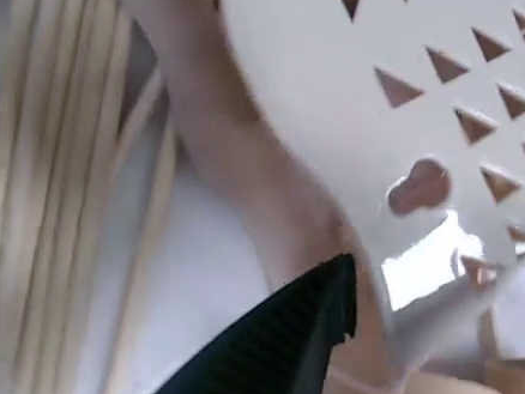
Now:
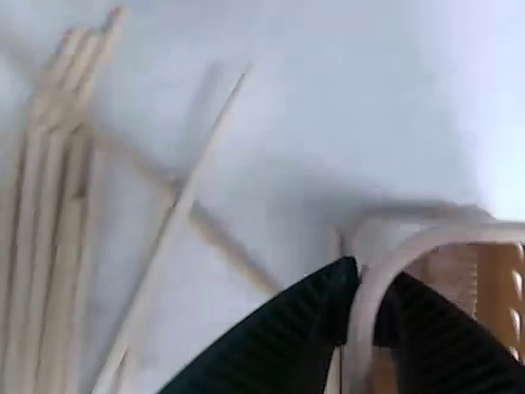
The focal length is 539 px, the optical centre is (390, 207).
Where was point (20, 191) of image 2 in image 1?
out of view
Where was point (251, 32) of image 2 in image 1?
out of view
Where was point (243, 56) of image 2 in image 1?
out of view
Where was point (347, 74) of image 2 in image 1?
out of view
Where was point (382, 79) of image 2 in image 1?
out of view
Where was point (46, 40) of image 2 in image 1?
out of view
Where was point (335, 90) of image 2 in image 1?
out of view
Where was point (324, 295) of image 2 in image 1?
on the gripper
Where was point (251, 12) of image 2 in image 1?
out of view
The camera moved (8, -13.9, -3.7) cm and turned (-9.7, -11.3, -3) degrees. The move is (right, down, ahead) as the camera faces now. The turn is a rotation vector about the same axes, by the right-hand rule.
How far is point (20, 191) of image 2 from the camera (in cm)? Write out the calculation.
Same point in image 1: out of view, so can't triangulate
Estimated depth ≈ 20.2 cm
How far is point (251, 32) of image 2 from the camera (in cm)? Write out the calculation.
Same point in image 1: out of view, so can't triangulate
Estimated depth ≈ 22.9 cm
